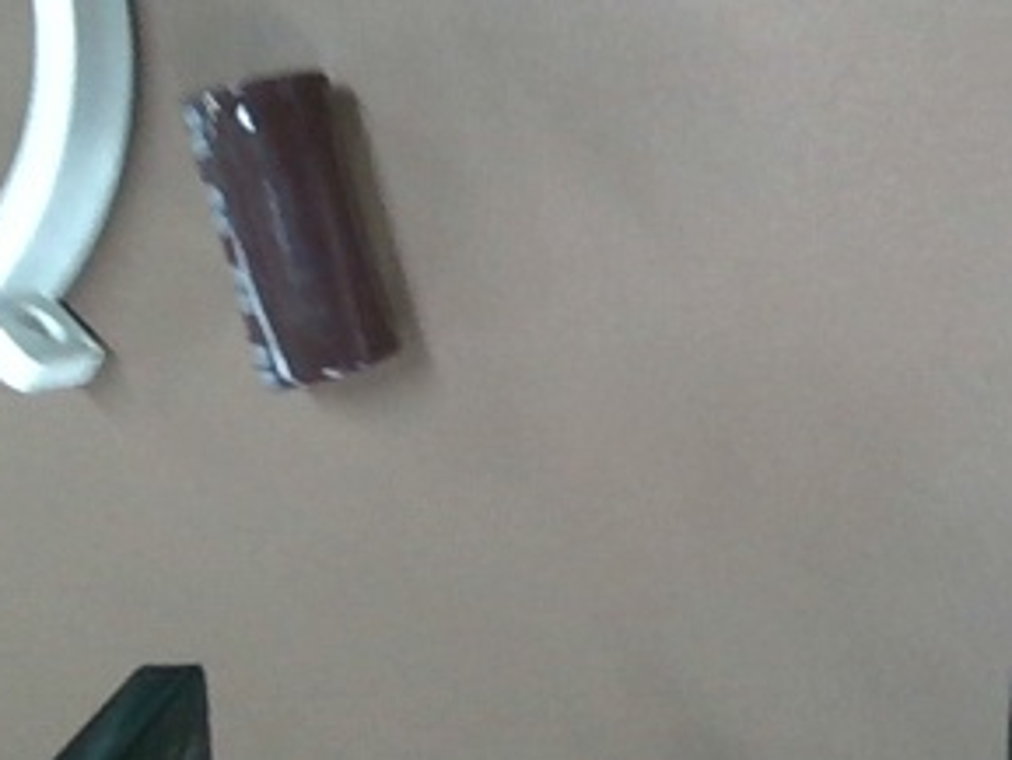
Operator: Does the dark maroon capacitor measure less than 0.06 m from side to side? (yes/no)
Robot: Yes
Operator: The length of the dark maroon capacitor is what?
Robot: 0.062 m
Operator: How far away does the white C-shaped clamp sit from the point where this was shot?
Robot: 0.270 m
